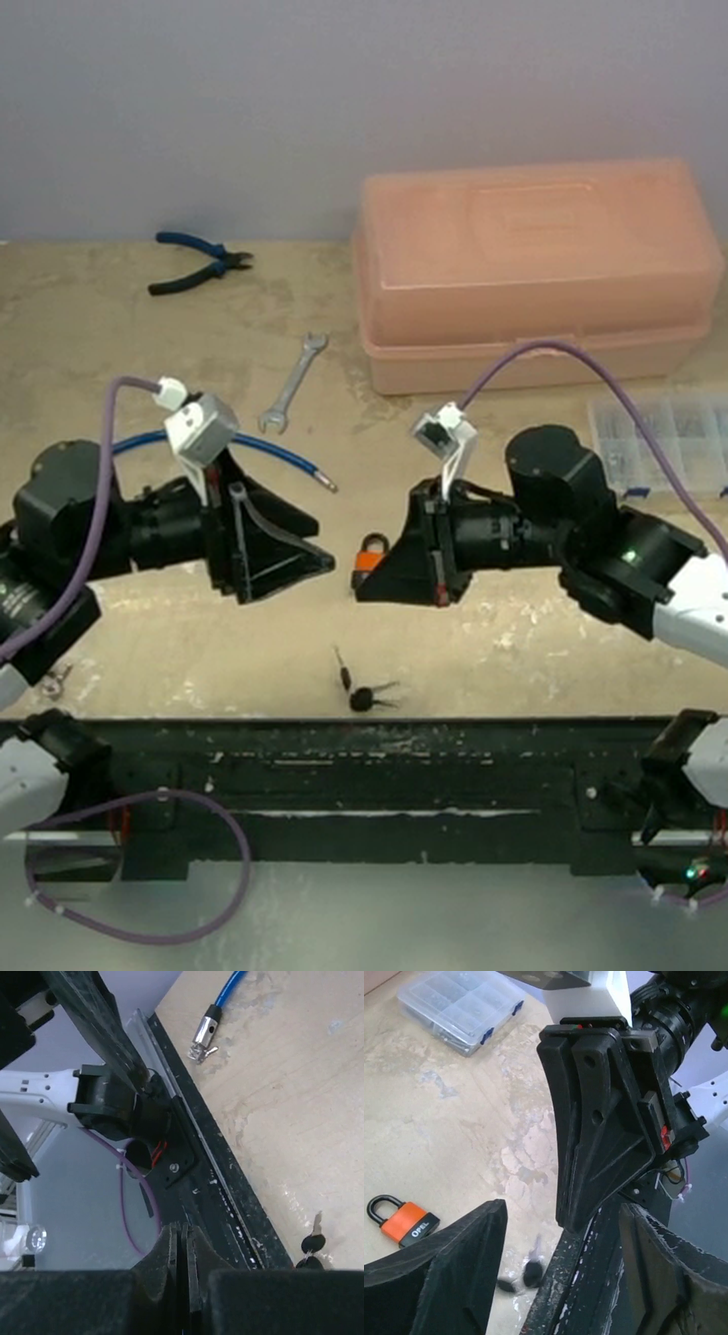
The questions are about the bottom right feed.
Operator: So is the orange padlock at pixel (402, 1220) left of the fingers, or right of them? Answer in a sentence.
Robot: The side of the gripper that the orange padlock at pixel (402, 1220) is on is the left.
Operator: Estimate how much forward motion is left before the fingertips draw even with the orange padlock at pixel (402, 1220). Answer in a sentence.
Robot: The approach depth from the fingertips to the orange padlock at pixel (402, 1220) is about 10.1 cm.
